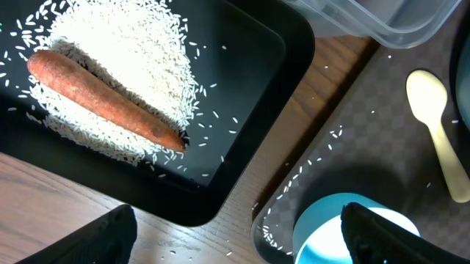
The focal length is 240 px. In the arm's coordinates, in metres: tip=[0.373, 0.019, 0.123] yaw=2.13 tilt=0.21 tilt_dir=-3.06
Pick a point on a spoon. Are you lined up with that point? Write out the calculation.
Spoon: pixel (440, 140)
Going straight down, the gripper lands at: (221, 132)
Gap right in the picture ≈ 0.219 m
Gap up in the picture ≈ -0.011 m
Picture right, in the arm's axes = (cos(yaw), sin(yaw)) = (cos(2.13), sin(2.13)) = (-0.531, 0.848)
Picture up, in the arm's axes = (-sin(yaw), cos(yaw)) = (-0.848, -0.531)
Move = gap right * picture right + gap up * picture up = 0.219 * (-0.531, 0.848) + (-0.011) * (-0.848, -0.531) = (-0.107, 0.192) m
Goal = tip + move = (0.373, 0.019) + (-0.107, 0.192) = (0.266, 0.211) m
Length of the move = sqrt((-0.107)^2 + 0.192^2) = 0.220 m
Lined up (within 0.02 m)? 0.220 >= 0.02, so no
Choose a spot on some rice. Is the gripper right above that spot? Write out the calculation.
Rice: pixel (132, 51)
Going straight down, the gripper lands at: (221, 132)
Gap right in the picture ≈ -0.072 m
Gap up in the picture ≈ 0.070 m
Picture right, in the arm's axes = (cos(yaw), sin(yaw)) = (cos(2.13), sin(2.13)) = (-0.531, 0.848)
Picture up, in the arm's axes = (-sin(yaw), cos(yaw)) = (-0.848, -0.531)
Move = gap right * picture right + gap up * picture up = -0.072 * (-0.531, 0.848) + 0.070 * (-0.848, -0.531) = (-0.021, -0.098) m
Goal = tip + move = (0.373, 0.019) + (-0.021, -0.098) = (0.352, -0.079) m
Length of the move = sqrt((-0.021)^2 + (-0.098)^2) = 0.100 m
Lined up (within 0.02 m)? 0.100 >= 0.02, so no
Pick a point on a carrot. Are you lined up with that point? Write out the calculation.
Carrot: pixel (102, 100)
Going straight down, the gripper lands at: (221, 132)
Gap right in the picture ≈ -0.091 m
Gap up in the picture ≈ 0.033 m
Picture right, in the arm's axes = (cos(yaw), sin(yaw)) = (cos(2.13), sin(2.13)) = (-0.531, 0.848)
Picture up, in the arm's axes = (-sin(yaw), cos(yaw)) = (-0.848, -0.531)
Move = gap right * picture right + gap up * picture up = -0.091 * (-0.531, 0.848) + 0.033 * (-0.848, -0.531) = (0.020, -0.095) m
Goal = tip + move = (0.373, 0.019) + (0.020, -0.095) = (0.393, -0.076) m
Length of the move = sqrt(0.020^2 + (-0.095)^2) = 0.097 m
Lined up (within 0.02 m)? 0.097 >= 0.02, so no
